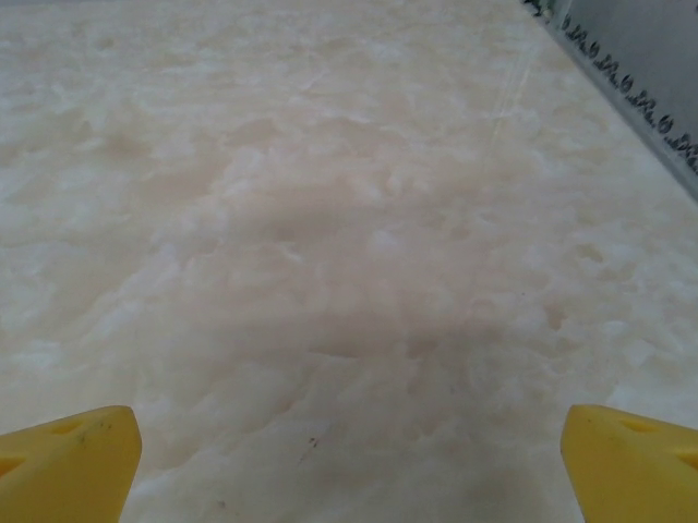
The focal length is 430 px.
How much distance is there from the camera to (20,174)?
25.8 cm

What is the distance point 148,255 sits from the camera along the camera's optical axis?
0.732 feet

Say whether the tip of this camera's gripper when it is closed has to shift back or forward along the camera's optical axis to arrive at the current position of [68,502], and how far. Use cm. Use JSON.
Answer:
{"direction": "back", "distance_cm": 2.1}

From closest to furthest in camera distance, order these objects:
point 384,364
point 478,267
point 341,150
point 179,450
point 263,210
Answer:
point 179,450 < point 384,364 < point 478,267 < point 263,210 < point 341,150

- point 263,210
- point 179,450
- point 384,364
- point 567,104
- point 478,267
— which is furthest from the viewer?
point 567,104

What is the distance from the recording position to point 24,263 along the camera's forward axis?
0.720 feet

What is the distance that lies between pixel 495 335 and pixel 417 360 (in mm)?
40

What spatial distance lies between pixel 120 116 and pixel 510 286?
0.275 metres

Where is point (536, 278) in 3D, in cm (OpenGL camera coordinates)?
(9.5, -0.6, -21.6)

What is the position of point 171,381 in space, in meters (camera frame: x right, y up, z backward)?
(-0.076, -0.050, -0.183)

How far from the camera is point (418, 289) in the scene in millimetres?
212

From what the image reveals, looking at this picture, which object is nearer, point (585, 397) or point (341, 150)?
point (585, 397)

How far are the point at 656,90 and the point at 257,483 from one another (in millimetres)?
415

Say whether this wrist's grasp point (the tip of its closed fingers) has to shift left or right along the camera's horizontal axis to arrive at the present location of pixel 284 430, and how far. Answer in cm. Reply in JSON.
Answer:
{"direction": "left", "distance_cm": 2.7}

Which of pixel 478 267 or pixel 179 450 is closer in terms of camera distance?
pixel 179 450

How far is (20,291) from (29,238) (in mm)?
35

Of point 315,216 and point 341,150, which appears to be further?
point 341,150

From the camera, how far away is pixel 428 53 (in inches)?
13.52

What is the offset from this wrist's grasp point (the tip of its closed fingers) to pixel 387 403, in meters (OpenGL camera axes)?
(0.015, -0.022, -0.085)

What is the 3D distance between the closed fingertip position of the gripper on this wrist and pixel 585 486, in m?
0.049

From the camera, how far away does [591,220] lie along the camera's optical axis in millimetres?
240

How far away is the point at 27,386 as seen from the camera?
7.15 inches

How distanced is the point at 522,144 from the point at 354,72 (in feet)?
0.451

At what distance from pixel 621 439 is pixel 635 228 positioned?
203 mm

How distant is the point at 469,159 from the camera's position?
0.269 metres

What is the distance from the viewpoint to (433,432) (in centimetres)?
17.2

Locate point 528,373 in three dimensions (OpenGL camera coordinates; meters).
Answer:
(0.078, -0.047, -0.187)
